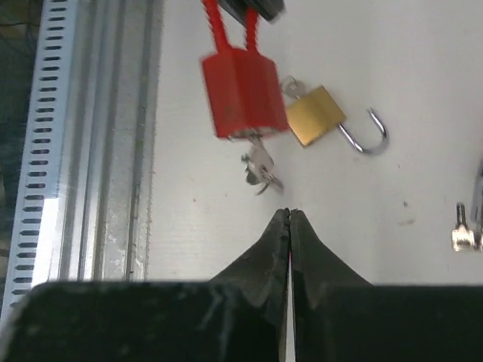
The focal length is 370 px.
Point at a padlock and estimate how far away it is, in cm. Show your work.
Pixel: (315, 114)
Edges: (292, 130), (334, 100)
Apparent size = √((334 - 292)² + (130 - 100)²) = 52 px
Real size ≈ 4.8 cm
Distance = focal length · real size / apparent size = 370 · 4.8 / 52 = 34.2 cm
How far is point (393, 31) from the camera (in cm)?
36.9
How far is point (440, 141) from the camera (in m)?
0.345
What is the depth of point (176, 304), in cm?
3.3
